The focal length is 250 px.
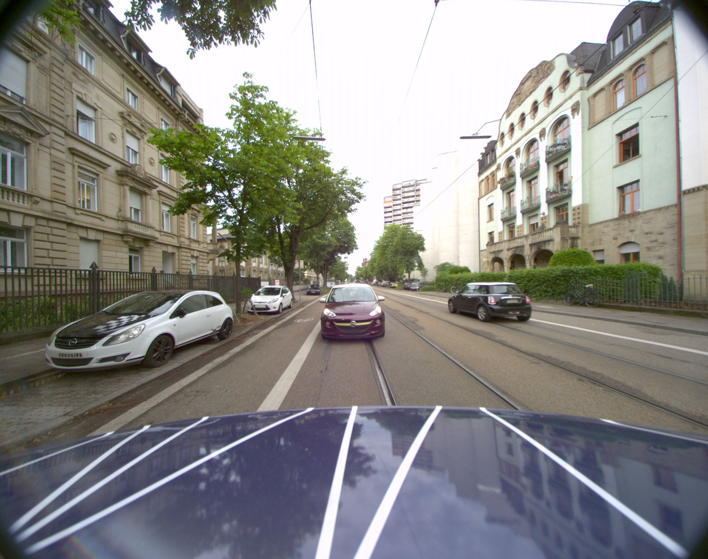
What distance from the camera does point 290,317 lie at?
1223 centimetres

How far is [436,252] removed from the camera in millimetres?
53102

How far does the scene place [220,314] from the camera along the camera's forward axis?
23.2 ft

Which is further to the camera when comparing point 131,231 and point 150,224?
point 150,224

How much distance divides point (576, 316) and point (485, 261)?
23.5 meters

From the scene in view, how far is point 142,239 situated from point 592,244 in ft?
104

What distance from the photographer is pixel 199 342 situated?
6.12 meters

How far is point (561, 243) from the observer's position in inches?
711

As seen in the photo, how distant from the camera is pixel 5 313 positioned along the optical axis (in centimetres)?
623

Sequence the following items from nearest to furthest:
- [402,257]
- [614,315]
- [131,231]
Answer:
1. [614,315]
2. [131,231]
3. [402,257]

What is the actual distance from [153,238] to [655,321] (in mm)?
26658

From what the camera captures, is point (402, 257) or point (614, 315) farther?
point (402, 257)

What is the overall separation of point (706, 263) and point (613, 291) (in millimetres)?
4061

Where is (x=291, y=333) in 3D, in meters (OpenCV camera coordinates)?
(-2.13, 1.73, 8.33)

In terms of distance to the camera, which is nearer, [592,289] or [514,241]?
[592,289]

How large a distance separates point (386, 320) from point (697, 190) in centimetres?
1691

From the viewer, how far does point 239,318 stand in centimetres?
996

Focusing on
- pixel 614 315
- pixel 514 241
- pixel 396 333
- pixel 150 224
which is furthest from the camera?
pixel 514 241

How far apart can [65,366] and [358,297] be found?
21.4 ft

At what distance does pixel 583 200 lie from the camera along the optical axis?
18.0 metres

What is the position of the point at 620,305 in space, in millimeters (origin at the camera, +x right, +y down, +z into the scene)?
(11786, 1041, 11069)

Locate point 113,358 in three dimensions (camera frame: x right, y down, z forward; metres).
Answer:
(-4.07, 1.28, 4.18)

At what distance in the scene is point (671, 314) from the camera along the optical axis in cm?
887
